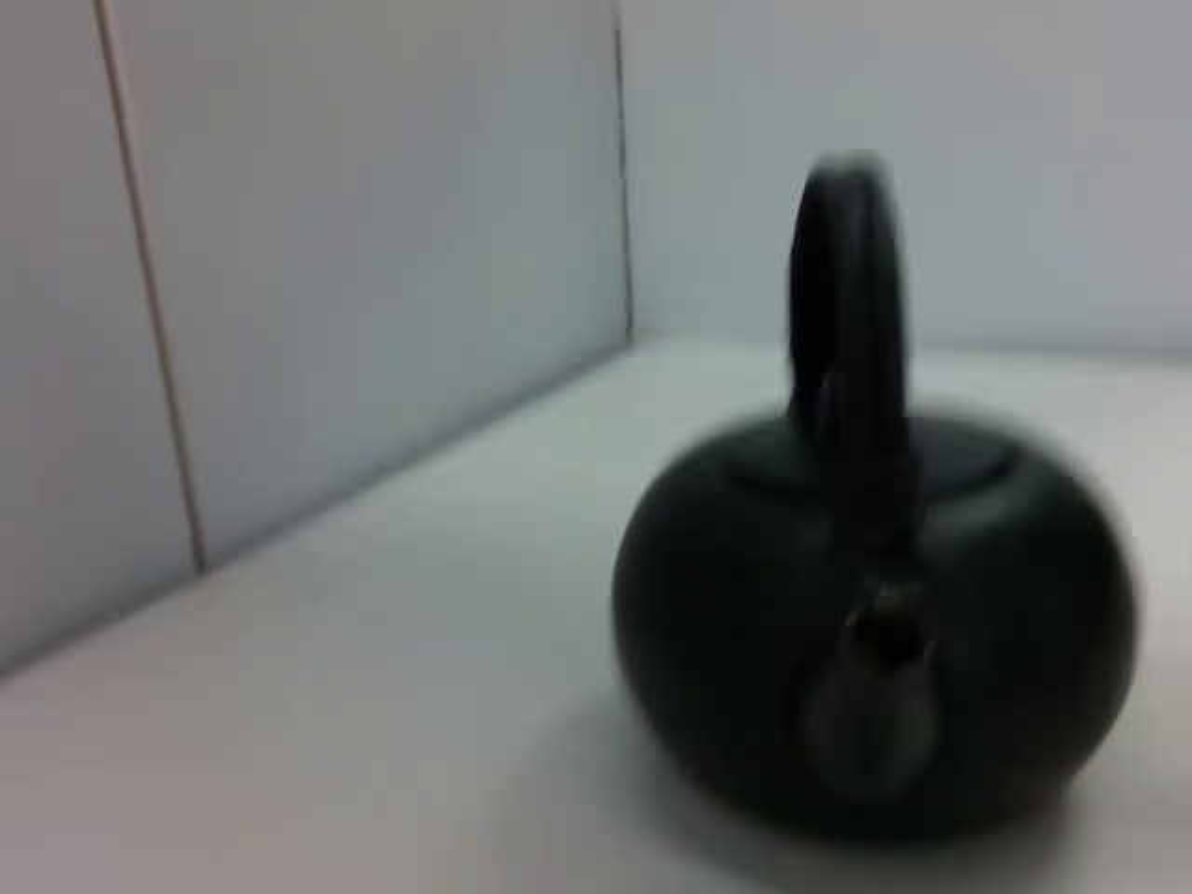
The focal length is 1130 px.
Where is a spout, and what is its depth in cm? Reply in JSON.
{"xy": [870, 712], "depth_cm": 21.8}
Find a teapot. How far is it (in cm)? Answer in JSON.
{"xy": [876, 609], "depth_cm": 20.6}
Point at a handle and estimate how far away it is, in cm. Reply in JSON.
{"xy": [846, 280], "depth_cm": 24.6}
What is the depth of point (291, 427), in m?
0.508
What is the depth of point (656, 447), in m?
0.575
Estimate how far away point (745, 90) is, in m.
0.708
